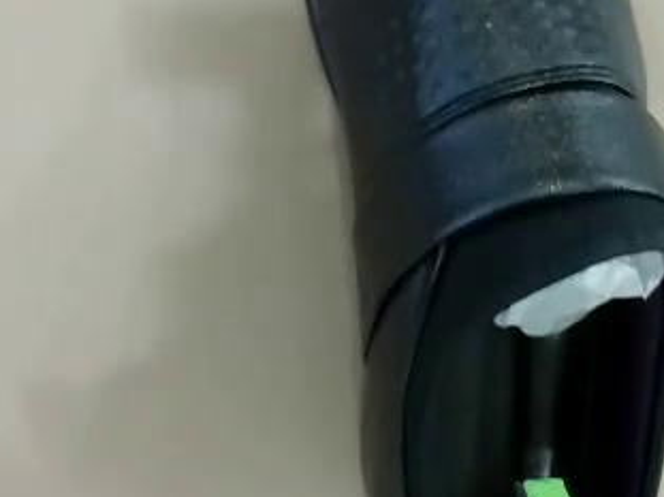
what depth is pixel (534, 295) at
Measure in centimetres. 13.7 centimetres
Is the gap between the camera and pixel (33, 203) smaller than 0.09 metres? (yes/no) No
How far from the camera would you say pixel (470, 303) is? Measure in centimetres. 13.9 centimetres
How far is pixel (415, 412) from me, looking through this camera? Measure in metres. 0.149 metres
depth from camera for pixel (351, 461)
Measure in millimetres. 241 millimetres
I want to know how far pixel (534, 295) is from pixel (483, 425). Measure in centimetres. 3.6 centimetres
